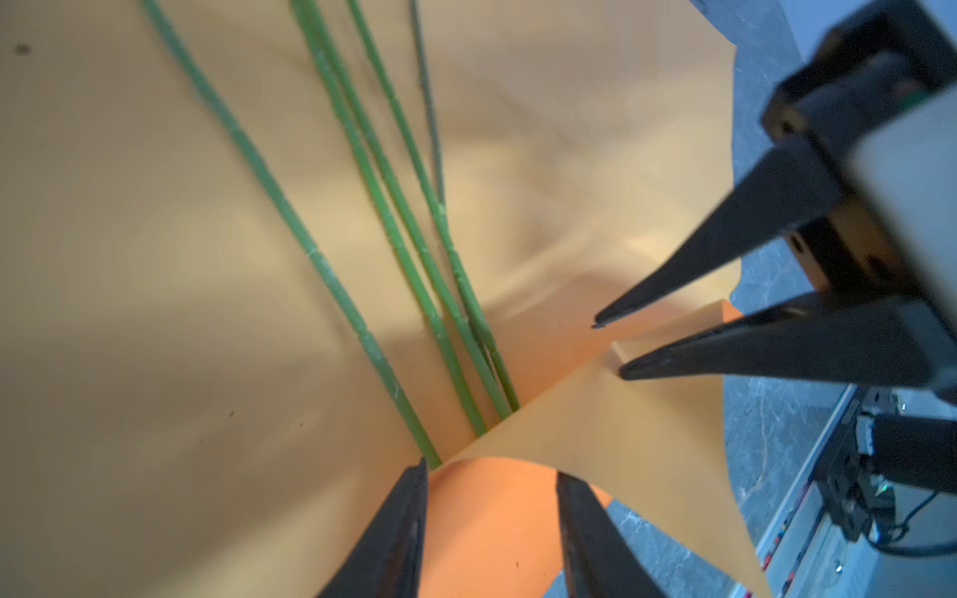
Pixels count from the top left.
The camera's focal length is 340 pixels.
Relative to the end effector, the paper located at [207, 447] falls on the left.
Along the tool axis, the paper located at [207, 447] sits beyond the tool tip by 1.0 inches.
